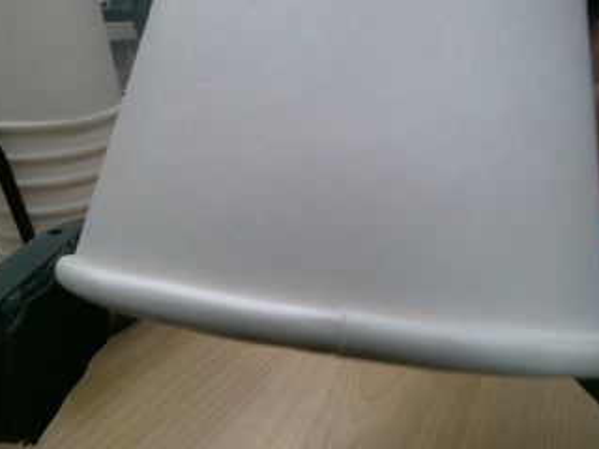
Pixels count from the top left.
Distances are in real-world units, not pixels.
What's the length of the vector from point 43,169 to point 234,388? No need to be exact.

14 cm

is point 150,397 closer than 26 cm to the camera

Yep

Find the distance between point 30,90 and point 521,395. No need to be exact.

28 cm

